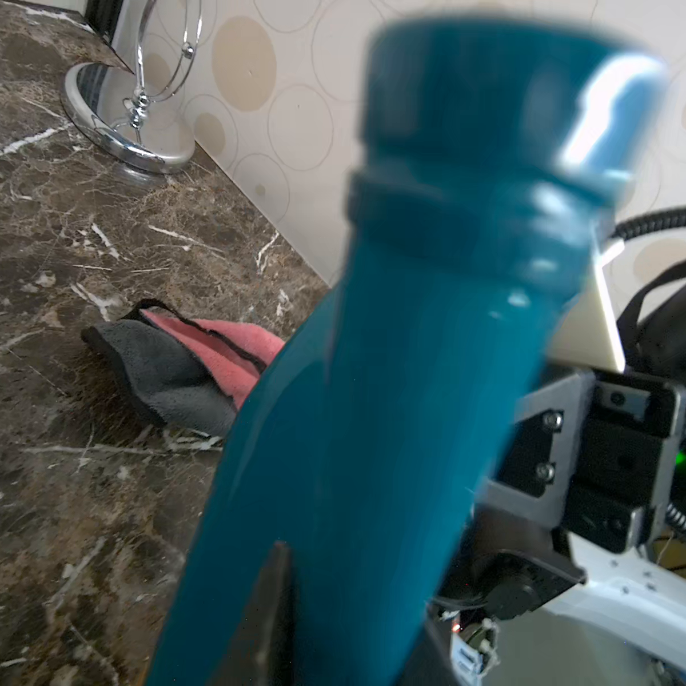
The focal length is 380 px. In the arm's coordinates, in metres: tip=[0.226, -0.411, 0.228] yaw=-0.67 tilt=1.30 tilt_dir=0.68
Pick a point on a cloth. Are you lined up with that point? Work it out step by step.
Cloth: pixel (194, 368)
Spot straight below the gripper: (91, 653)
Error right in the picture ≈ 0.002 m
Error up in the picture ≈ 0.174 m
Picture right, in the arm's axes = (cos(yaw), sin(yaw)) = (cos(-0.67), sin(-0.67)) = (0.784, -0.621)
Picture up, in the arm's axes = (-sin(yaw), cos(yaw)) = (0.621, 0.784)
Move = error right · picture right + error up · picture up = 0.002 · (0.784, -0.621) + 0.174 · (0.621, 0.784) = (0.110, 0.135) m
New position = tip + move = (0.226, -0.411) + (0.110, 0.135) = (0.336, -0.276) m
Length of the move = √(0.110² + 0.135²) = 0.174 m
Lined up (within 0.02 m)? 0.174 ≥ 0.02, so no
